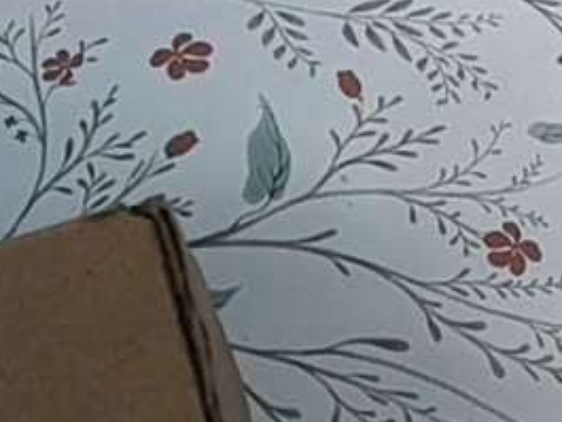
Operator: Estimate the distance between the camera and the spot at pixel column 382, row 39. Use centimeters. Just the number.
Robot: 20.5
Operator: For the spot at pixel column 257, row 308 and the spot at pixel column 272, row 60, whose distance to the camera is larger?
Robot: spot at pixel column 272, row 60
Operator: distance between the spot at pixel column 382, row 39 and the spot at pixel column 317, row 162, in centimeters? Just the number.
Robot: 4.5
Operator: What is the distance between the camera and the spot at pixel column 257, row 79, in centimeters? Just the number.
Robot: 20.1
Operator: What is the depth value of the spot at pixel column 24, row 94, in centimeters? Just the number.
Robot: 20.2
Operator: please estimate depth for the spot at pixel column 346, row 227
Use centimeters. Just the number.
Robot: 18.2
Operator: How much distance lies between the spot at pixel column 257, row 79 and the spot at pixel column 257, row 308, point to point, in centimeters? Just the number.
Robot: 6.6
